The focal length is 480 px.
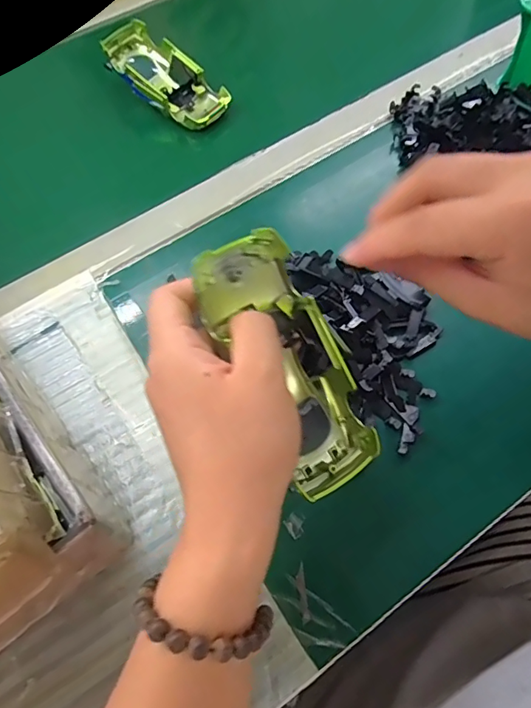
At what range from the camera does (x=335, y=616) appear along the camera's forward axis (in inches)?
10.17

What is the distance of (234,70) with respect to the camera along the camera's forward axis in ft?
2.690

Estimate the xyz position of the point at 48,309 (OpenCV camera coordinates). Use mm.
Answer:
(-163, -34, 361)

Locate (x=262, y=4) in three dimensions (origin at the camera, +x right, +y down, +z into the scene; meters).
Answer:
(-0.006, -0.574, 0.787)

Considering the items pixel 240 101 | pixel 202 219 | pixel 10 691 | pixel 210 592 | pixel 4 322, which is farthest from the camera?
pixel 240 101

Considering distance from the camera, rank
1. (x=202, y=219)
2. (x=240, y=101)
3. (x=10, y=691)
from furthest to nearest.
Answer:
1. (x=240, y=101)
2. (x=202, y=219)
3. (x=10, y=691)

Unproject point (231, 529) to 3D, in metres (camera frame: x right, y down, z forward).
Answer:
(-0.013, 0.069, 0.188)

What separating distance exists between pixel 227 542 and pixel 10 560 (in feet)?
0.291

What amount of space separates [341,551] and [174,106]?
417mm

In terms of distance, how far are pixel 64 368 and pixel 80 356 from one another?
0.014 m

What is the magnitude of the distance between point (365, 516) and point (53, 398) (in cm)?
21.7

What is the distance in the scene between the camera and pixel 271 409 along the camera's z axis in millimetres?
198

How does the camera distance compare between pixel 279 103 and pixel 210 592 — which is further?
pixel 279 103

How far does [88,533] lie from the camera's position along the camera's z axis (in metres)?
0.243

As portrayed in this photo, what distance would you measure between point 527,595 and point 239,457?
0.358 metres

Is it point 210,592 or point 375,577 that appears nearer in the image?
point 210,592

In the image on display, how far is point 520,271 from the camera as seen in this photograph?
0.177 m

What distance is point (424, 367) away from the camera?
1.052ft

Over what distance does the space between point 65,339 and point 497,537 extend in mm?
433

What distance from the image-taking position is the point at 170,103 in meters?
0.459

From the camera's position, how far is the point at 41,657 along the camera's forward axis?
0.257 metres

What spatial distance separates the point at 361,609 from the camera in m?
0.261

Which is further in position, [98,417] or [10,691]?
[98,417]
